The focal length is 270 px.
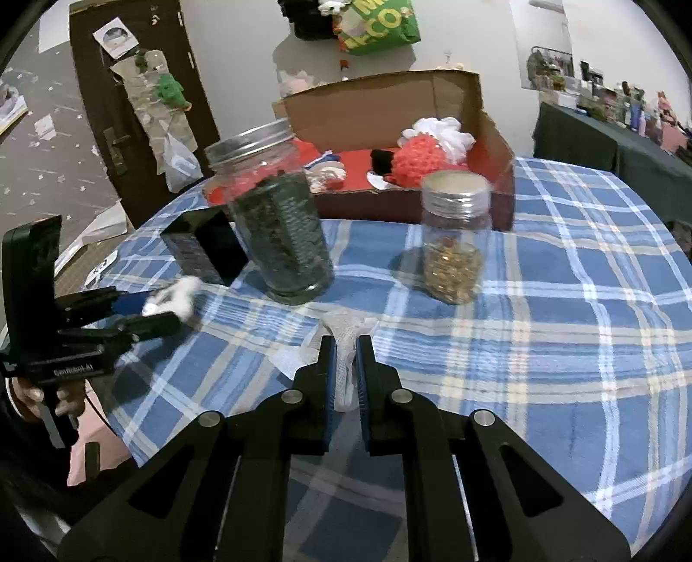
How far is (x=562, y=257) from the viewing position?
0.170 meters

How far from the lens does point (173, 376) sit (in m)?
0.167

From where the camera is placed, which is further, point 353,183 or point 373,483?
point 353,183

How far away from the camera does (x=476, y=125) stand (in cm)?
35.3

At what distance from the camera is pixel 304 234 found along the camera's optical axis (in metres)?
0.173

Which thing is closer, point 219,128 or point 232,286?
point 232,286

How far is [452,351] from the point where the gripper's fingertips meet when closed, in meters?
0.064

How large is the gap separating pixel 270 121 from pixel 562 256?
158.0 cm

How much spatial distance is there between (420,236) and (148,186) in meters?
1.450

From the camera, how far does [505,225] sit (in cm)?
20.7

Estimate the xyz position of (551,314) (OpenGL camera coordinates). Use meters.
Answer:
(0.135, -0.025, -0.134)

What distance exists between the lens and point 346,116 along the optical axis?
0.424 meters

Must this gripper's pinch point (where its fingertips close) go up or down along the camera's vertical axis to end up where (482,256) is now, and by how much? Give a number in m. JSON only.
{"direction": "up", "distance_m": 0.049}

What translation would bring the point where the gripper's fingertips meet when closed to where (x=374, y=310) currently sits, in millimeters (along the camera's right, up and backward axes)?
(20, 13, -50)

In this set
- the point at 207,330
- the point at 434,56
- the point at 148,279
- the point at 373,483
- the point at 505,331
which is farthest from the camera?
the point at 434,56

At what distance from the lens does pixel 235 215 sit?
162mm

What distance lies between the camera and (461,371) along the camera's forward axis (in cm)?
13.2

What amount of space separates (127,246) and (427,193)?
0.573m

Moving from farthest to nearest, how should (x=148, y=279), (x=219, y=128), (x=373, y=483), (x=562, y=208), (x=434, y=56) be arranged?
1. (x=219, y=128)
2. (x=434, y=56)
3. (x=148, y=279)
4. (x=562, y=208)
5. (x=373, y=483)

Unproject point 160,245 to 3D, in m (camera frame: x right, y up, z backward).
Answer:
(-0.304, 0.051, -0.367)

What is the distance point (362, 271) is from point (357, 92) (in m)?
0.361

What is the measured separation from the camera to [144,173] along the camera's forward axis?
103.2 cm

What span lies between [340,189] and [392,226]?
0.126 meters

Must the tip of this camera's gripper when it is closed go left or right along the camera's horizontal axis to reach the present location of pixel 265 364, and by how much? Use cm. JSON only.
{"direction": "left", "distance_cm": 5.3}

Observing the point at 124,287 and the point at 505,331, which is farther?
the point at 124,287

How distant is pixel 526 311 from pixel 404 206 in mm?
136

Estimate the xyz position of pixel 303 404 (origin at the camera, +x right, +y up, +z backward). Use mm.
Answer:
(-12, -40, -75)
